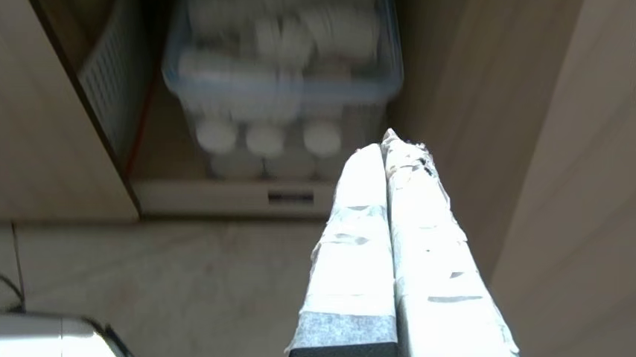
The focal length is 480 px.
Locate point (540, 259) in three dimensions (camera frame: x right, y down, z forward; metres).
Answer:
(0.169, 0.062, 0.354)

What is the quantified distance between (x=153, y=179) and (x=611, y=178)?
672mm

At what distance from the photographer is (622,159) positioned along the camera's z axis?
0.861 feet

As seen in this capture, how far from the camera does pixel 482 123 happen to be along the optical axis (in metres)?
0.433

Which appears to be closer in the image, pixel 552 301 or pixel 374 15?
pixel 552 301

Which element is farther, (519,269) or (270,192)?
(270,192)

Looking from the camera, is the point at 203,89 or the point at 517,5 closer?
the point at 517,5

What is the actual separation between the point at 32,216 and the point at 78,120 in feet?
0.898

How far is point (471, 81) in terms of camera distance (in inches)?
17.79

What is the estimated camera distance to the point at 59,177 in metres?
0.660

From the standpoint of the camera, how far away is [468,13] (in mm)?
442

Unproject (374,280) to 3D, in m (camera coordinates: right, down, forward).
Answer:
(0.010, 0.019, 0.087)

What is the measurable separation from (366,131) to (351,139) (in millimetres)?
28

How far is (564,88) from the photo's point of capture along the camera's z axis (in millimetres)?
310

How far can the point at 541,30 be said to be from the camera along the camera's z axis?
33.1 cm

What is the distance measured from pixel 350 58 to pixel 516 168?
1.256ft

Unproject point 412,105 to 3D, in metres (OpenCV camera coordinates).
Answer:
(0.130, -0.099, 0.653)

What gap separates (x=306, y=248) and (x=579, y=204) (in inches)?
21.38

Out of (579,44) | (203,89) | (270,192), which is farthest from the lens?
(270,192)

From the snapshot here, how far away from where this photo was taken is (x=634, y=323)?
0.261 meters

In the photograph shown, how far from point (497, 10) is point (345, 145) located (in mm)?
341

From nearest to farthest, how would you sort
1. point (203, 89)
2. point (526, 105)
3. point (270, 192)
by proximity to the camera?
1. point (526, 105)
2. point (203, 89)
3. point (270, 192)

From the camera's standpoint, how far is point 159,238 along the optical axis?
80.3 cm
